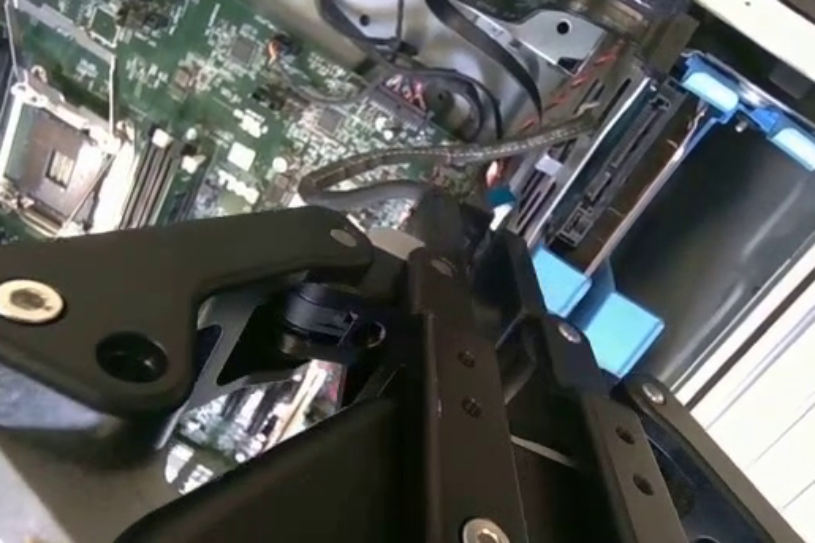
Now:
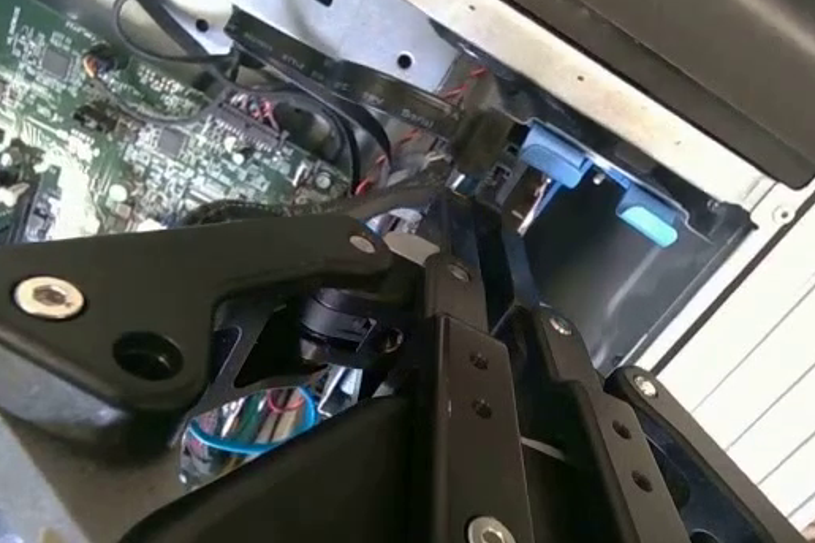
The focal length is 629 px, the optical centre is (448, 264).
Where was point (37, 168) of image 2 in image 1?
[214, 142]
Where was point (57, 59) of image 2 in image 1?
[243, 47]
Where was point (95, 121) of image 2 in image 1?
[269, 100]
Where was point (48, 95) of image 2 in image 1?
[231, 79]
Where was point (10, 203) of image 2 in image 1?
[191, 170]
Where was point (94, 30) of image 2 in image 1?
[276, 23]
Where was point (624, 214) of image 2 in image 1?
[775, 137]
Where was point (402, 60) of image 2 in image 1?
[561, 27]
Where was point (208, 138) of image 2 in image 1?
[361, 118]
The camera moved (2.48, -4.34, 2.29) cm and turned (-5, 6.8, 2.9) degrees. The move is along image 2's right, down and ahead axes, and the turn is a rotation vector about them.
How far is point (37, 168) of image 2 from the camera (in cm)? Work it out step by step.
In image 1: (214, 142)
Lens distortion: small
With the camera's turn undone = (214, 142) rotated by (5, -6.8, -2.9) degrees = (111, 90)
Disparity in y = 90 − 168 = -78 px
Pixels from centre = 90 − 264 = -174 px
Depth = (focal length × move down − pixels from centre × move ahead) / disparity = (629 × (-4.34) − (-174) × 2.29) / (-78) = (-2729.86 − (-398.46)) / (-78) = -2331.4 / (-78) = 29.9 cm
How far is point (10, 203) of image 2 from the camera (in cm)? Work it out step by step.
In image 1: (191, 170)
Lens distortion: small
With the camera's turn undone = (191, 170) rotated by (5, -6.8, -2.9) degrees = (87, 122)
Disparity in y = 122 − 203 = -81 px
Pixels from centre = 122 − 264 = -142 px
Depth = (focal length × move down − pixels from centre × move ahead) / disparity = (629 × (-4.34) − (-142) × 2.29) / (-81) = (-2729.86 − (-325.18)) / (-81) = -2404.68 / (-81) = 29.7 cm
